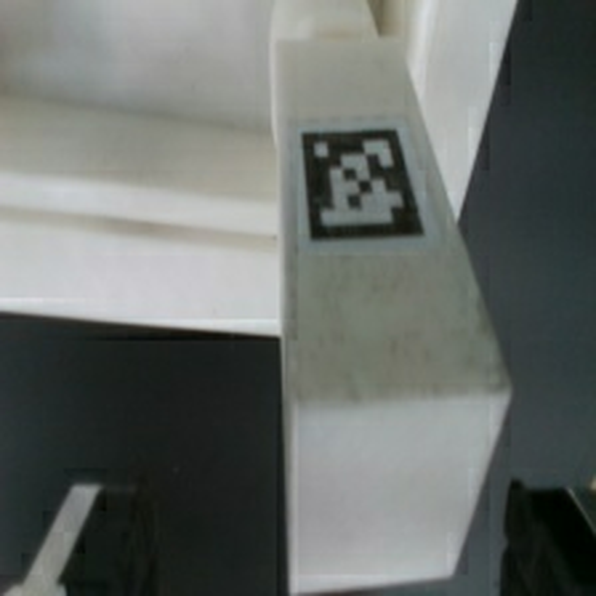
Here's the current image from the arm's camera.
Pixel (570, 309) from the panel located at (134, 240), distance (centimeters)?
around 19.9cm
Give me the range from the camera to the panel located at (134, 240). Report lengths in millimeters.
around 134mm
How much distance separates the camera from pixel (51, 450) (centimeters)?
around 21.7cm
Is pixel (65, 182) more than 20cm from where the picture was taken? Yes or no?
no
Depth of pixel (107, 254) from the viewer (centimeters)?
around 13.5cm
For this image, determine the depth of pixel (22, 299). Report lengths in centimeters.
around 13.8cm
